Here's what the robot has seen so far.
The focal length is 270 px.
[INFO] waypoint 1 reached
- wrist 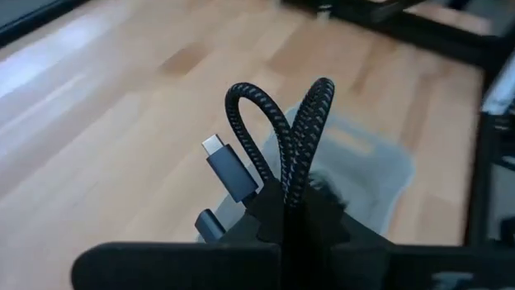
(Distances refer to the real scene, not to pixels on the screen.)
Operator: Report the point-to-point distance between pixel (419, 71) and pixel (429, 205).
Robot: 26.5 centimetres
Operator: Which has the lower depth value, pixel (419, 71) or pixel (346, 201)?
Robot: pixel (346, 201)
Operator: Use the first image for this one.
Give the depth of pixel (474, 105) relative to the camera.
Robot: 42.8 centimetres
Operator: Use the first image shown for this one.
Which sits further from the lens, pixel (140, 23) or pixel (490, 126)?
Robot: pixel (140, 23)
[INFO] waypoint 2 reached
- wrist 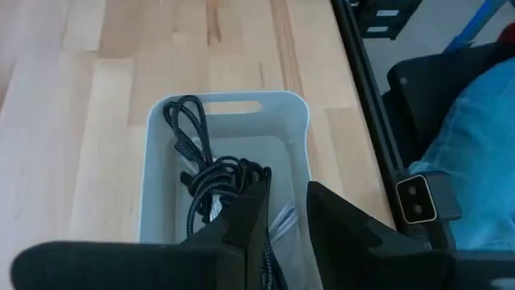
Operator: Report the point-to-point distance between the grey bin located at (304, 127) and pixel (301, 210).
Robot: 8.4 centimetres
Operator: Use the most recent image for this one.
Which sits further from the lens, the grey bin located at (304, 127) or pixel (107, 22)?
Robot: pixel (107, 22)
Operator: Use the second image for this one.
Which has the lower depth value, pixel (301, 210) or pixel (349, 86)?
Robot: pixel (301, 210)
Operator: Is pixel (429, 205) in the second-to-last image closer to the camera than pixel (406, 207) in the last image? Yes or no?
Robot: no
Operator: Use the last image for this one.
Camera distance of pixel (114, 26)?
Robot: 37.3 centimetres
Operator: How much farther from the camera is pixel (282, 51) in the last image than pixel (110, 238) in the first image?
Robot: 8.6 centimetres
